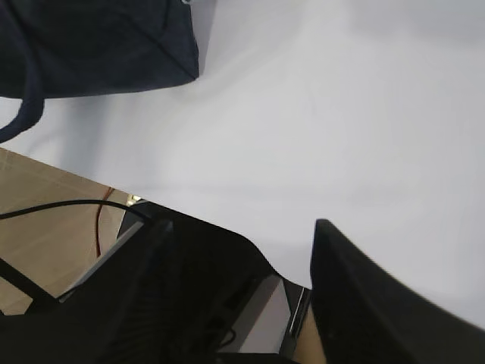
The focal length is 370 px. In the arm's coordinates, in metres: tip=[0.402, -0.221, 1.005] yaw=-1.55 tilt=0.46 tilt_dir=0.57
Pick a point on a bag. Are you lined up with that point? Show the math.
Bag: pixel (99, 45)
Where the gripper would land: (300, 185)
Offset right in the picture ≈ -0.135 m
Offset up in the picture ≈ 0.109 m
Picture right, in the arm's axes = (cos(yaw), sin(yaw)) = (cos(-1.55), sin(-1.55)) = (0.021, -1.000)
Picture up, in the arm's axes = (-sin(yaw), cos(yaw)) = (1.000, 0.021)
Move = offset right × picture right + offset up × picture up = -0.135 × (0.021, -1.000) + 0.109 × (1.000, 0.021) = (0.106, 0.137) m
New position = tip + move = (0.402, -0.221) + (0.106, 0.137) = (0.508, -0.084) m
Distance to move = √(0.106² + 0.137²) = 0.173 m
Lined up (within 0.02 m)? 0.173 ≥ 0.02, so no
